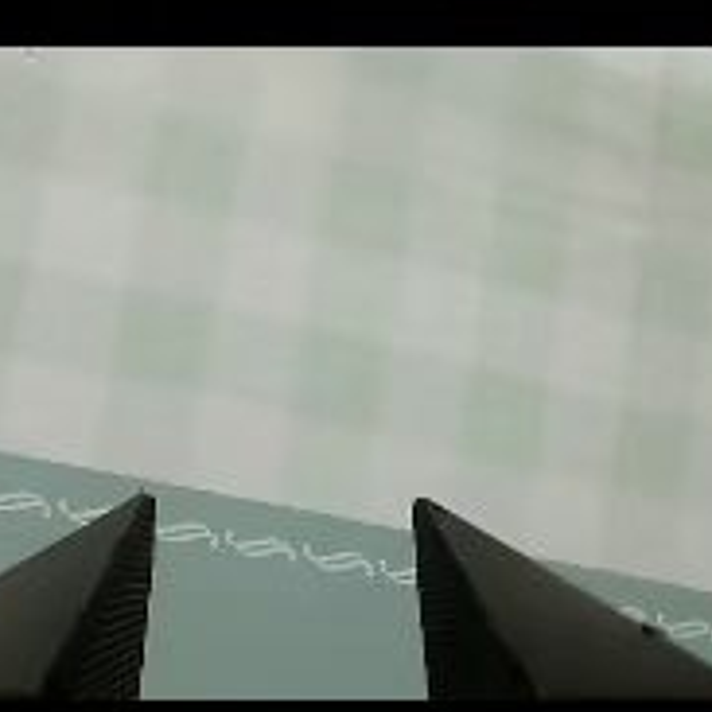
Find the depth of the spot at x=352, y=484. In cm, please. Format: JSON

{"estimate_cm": 40.2}

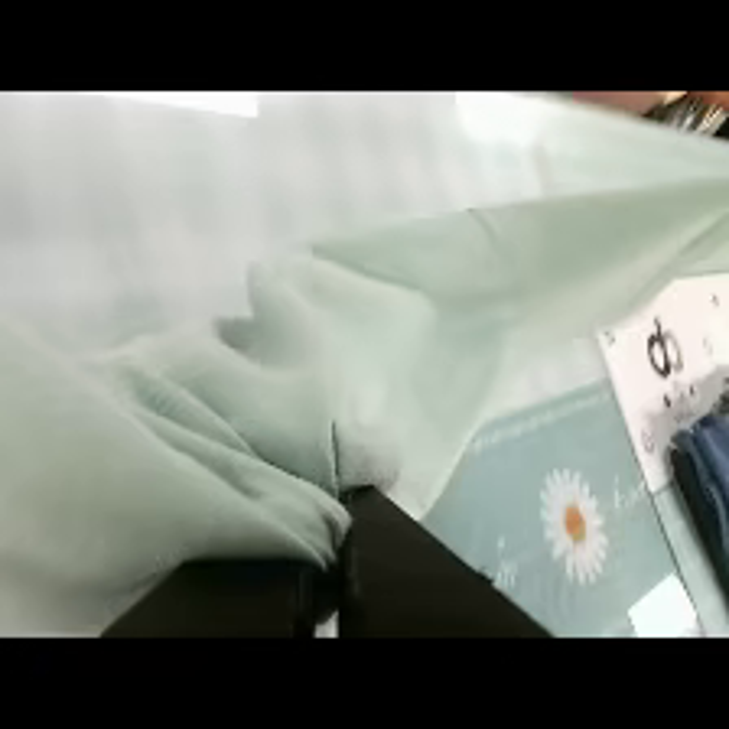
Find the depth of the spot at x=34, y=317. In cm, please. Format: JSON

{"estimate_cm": 46.6}

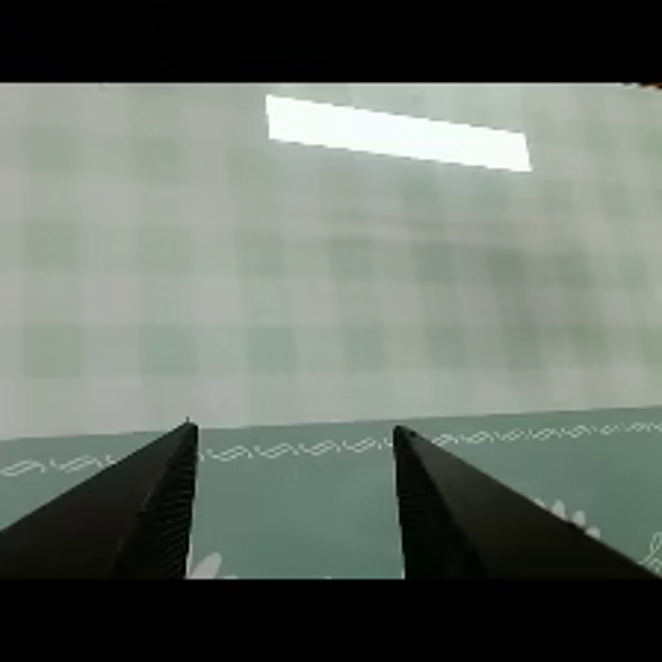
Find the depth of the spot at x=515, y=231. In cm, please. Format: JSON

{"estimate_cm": 65.3}

